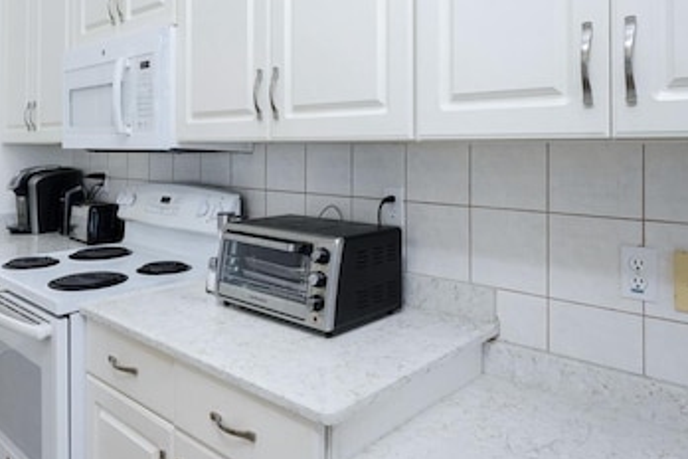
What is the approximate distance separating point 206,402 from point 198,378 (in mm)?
52

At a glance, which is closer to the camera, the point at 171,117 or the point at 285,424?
the point at 285,424

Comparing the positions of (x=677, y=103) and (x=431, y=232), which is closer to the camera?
(x=677, y=103)

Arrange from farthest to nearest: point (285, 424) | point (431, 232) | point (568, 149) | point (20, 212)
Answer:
1. point (20, 212)
2. point (431, 232)
3. point (568, 149)
4. point (285, 424)

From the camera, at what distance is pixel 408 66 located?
1.17 meters

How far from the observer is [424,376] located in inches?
49.4

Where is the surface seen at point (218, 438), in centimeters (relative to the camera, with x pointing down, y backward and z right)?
(42, -125, -26)

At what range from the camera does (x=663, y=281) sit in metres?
1.22

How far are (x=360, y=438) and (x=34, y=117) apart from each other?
227cm

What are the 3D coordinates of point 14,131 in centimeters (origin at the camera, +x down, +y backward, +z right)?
(-48, -281, -160)

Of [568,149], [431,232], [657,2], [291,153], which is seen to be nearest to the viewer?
[657,2]

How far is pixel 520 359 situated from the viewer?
1425 mm

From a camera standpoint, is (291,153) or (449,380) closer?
(449,380)

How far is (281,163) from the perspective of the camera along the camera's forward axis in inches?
76.5

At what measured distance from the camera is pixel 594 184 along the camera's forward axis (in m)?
1.29

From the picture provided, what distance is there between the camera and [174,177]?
95.2 inches

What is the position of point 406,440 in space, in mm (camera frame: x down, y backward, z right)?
(389, -1167, 116)

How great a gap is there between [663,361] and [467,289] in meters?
0.44

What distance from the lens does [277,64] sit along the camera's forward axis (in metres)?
1.44

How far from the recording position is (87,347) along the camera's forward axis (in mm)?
1621

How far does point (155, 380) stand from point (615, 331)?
3.36ft

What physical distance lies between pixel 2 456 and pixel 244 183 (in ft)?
3.76

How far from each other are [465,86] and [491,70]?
6 cm
